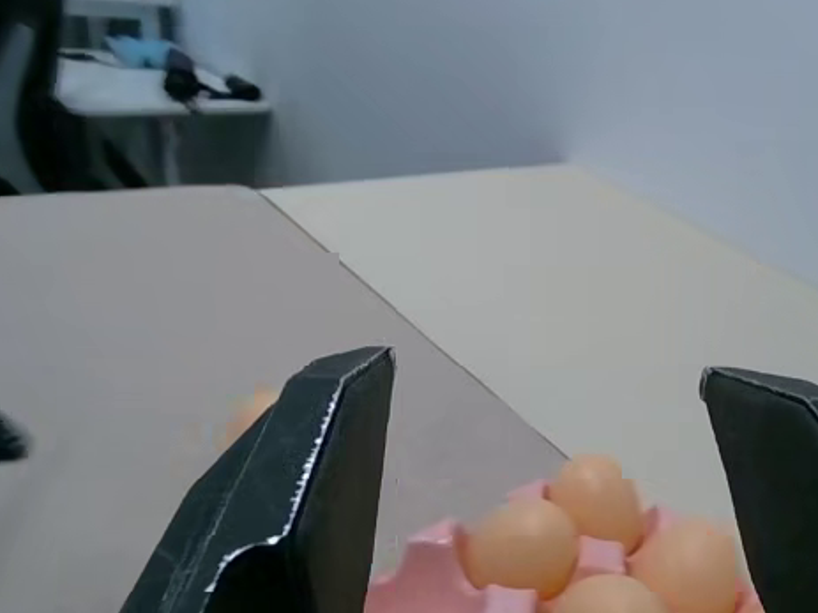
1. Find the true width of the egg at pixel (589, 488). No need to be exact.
approx. 4 cm
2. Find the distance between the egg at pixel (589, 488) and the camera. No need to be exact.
approx. 27 cm
